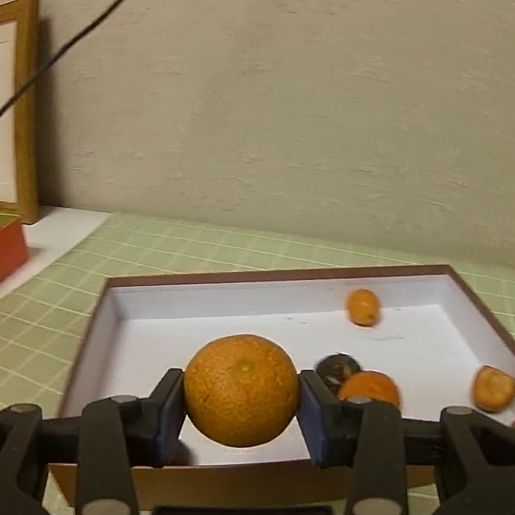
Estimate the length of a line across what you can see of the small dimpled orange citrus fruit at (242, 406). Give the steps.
Physical size: about 3.5 cm
Opposite edges: (236, 335), (246, 446)
Apparent size = sqrt((246 - 236)^2 + (446 - 335)^2) = 111 px
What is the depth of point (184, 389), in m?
0.14
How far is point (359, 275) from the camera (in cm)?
41.9
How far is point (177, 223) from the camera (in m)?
0.61
